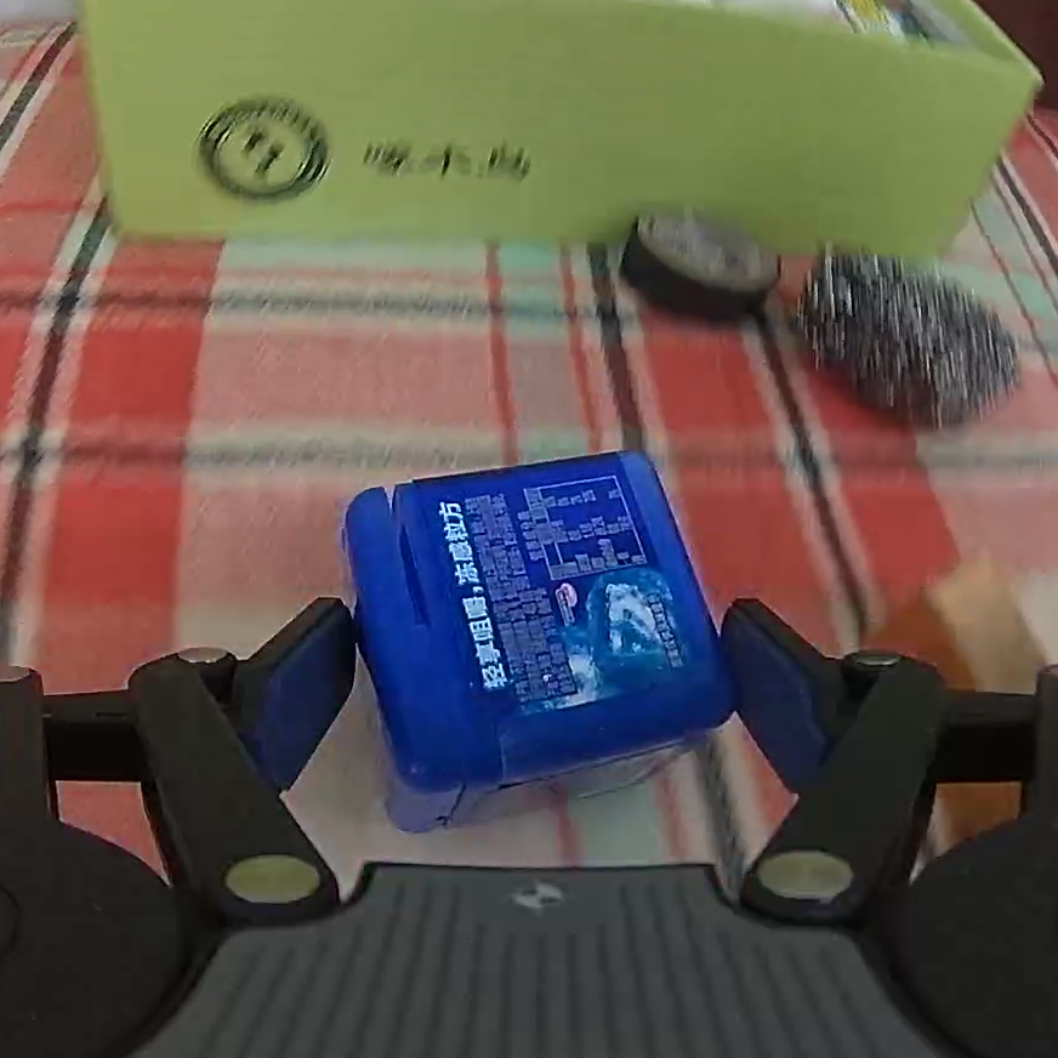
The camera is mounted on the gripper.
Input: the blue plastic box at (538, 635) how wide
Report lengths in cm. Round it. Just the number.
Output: 5
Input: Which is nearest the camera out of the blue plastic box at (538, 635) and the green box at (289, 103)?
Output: blue plastic box
